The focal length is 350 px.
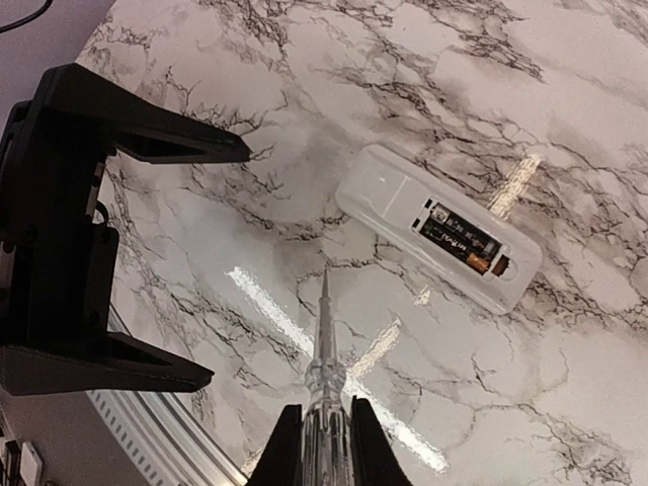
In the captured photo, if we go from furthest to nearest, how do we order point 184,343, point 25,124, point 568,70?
point 184,343, point 568,70, point 25,124

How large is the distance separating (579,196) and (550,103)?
0.218 feet

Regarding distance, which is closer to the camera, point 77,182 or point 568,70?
point 77,182

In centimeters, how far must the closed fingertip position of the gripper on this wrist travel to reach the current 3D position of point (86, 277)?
12.0

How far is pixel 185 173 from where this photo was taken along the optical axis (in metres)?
0.29

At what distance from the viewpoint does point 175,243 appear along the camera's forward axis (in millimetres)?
285

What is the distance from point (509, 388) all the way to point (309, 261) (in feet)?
0.53

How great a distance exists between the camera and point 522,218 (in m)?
0.19

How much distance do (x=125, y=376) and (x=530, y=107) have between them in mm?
265

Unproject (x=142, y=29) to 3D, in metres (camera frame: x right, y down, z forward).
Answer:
(-0.215, -0.260, 0.341)

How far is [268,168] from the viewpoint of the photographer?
0.26 m

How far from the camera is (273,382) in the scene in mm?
243

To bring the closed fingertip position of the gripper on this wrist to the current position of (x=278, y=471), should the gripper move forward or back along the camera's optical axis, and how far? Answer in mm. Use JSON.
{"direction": "back", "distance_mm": 34}

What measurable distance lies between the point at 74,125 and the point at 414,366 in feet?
0.75

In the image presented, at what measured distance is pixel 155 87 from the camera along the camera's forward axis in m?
0.32

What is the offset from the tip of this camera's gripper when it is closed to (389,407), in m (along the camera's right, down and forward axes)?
(0.047, 0.061, 0.119)

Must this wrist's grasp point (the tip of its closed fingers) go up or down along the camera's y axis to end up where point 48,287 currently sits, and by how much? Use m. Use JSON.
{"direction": "up", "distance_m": 0.032}

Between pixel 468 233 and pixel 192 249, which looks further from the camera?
pixel 192 249

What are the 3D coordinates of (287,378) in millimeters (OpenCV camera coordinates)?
(-21, 99, 240)

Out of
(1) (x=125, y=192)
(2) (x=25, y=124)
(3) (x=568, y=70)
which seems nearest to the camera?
(2) (x=25, y=124)

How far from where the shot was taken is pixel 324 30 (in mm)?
251

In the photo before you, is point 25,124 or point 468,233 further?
point 468,233

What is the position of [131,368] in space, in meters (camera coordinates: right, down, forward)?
(-0.063, 0.043, 0.102)

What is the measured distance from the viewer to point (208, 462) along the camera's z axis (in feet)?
0.85

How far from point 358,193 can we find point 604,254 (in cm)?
16.8

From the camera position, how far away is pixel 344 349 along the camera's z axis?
227 mm

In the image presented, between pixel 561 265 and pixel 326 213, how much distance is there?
16.1cm
